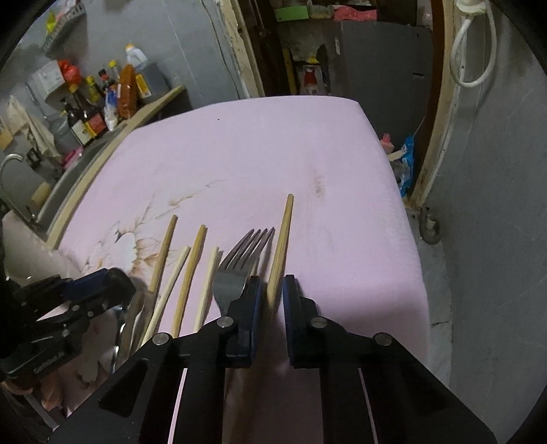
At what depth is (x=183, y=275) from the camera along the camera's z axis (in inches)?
5.75

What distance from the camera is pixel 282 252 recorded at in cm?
13.5

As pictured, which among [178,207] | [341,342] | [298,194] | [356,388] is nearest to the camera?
[356,388]

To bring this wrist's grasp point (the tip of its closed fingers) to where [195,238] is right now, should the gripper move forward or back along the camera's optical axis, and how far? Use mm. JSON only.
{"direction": "forward", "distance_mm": 34}

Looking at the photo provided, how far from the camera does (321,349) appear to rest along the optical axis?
6.7 centimetres

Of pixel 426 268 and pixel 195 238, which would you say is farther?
pixel 426 268

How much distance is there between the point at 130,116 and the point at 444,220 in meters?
1.33

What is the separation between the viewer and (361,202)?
146 mm

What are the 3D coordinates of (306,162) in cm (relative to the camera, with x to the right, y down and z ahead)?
(3.2, -5.9, 18.2)

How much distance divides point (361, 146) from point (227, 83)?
60.8 cm

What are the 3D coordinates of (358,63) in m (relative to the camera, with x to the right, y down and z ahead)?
(0.396, -0.743, 0.672)

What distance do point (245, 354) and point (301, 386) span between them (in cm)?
5.2

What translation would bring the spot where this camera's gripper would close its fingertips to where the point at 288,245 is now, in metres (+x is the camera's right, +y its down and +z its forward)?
(0.010, -0.025, 0.010)

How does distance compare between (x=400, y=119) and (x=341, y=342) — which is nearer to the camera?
(x=341, y=342)

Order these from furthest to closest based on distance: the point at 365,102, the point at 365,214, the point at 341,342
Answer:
the point at 365,102, the point at 365,214, the point at 341,342

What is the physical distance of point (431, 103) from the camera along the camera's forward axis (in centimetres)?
53.4

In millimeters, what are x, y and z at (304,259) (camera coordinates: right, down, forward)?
(21, 20, 132)

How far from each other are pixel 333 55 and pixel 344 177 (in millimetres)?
1145

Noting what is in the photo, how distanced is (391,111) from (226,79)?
83.0 cm

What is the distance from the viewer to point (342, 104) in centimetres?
24.8

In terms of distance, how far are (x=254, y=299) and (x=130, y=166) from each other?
30.6 cm

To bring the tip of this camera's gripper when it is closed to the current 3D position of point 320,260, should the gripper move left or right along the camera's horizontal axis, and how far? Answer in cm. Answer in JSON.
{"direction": "right", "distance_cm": 3.0}

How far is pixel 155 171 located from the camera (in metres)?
0.23

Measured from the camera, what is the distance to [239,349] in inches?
2.63

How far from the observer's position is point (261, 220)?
157 millimetres

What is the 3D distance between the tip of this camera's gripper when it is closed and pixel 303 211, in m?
0.06

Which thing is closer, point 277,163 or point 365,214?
point 365,214
